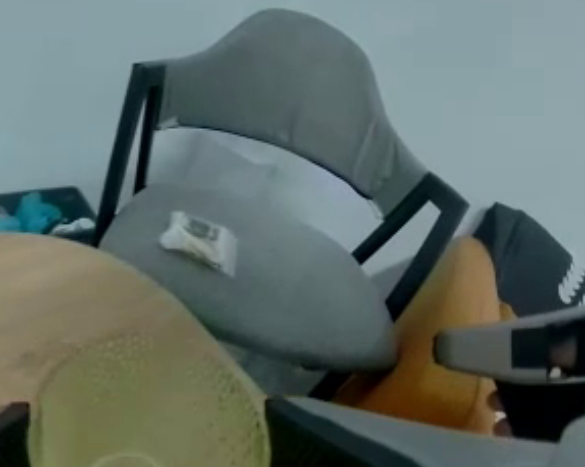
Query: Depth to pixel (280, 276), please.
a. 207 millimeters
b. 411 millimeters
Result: b
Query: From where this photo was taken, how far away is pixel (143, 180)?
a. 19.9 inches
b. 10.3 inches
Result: a
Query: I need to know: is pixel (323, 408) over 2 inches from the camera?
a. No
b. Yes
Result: b
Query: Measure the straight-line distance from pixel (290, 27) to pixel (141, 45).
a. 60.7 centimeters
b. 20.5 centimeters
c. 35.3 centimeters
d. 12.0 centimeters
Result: c
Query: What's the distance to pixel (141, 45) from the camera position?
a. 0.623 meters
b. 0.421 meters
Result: a
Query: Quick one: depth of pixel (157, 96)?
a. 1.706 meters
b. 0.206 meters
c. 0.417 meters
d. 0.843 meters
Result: c
